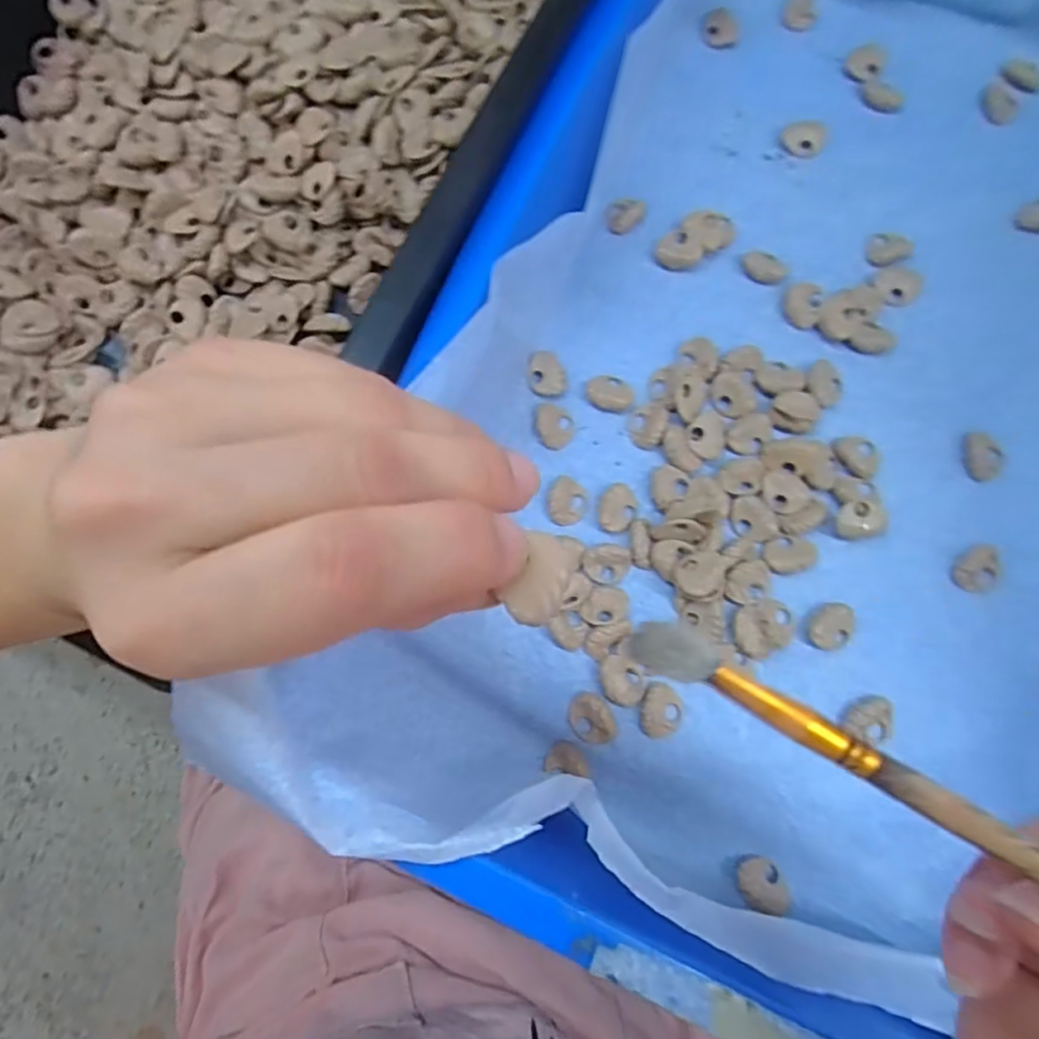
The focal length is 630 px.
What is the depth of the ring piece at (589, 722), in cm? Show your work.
Opposite edges: (592, 693), (592, 744)
Physical size ≈ 2.3 cm
Size in the image = 744 - 693 = 51 px
Distance = focal length × physical size / size in the image = 630 × 2.3 / 51 = 28.4 cm
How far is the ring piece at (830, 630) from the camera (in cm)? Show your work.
Opposite edges: (806, 627), (854, 627)
Physical size ≈ 2.2 cm
Size in the image = 854 - 806 = 48 px
Distance = focal length × physical size / size in the image = 630 × 2.2 / 48 = 28.9 cm
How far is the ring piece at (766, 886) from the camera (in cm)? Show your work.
Opposite edges: (746, 855), (777, 917)
Physical size ≈ 2.9 cm
Size in the image = √((777 - 746)² + (917 - 855)²) = 69 px
Distance = focal length × physical size / size in the image = 630 × 2.9 / 69 = 26.5 cm
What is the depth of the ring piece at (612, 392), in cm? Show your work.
Opposite edges: (585, 395), (634, 395)
Physical size ≈ 2.5 cm
Size in the image = 634 - 585 = 49 px
Distance = focal length × physical size / size in the image = 630 × 2.5 / 49 = 32.1 cm
